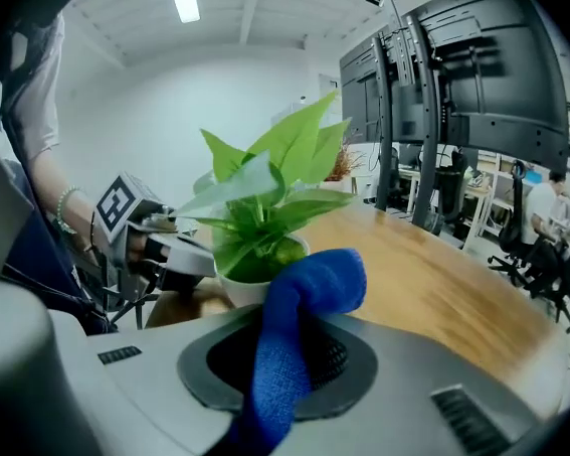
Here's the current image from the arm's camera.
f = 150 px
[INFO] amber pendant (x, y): not in this picture
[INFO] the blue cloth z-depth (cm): 6.3
